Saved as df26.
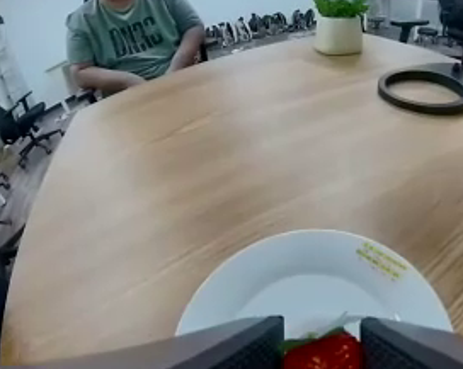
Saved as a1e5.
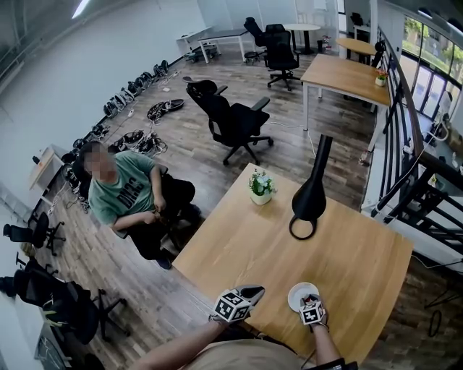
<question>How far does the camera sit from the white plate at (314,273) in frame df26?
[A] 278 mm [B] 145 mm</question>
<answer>[B]</answer>
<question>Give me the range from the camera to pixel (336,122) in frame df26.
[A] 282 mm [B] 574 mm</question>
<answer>[A]</answer>
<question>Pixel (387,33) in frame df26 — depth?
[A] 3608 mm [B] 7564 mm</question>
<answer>[A]</answer>
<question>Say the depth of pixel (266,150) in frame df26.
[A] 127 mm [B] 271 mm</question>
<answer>[B]</answer>
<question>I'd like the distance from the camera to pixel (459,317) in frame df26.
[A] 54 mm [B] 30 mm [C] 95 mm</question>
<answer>[C]</answer>
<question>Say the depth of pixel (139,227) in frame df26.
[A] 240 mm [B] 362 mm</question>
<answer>[A]</answer>
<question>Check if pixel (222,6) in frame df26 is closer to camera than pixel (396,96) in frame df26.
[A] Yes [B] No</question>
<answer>[B]</answer>
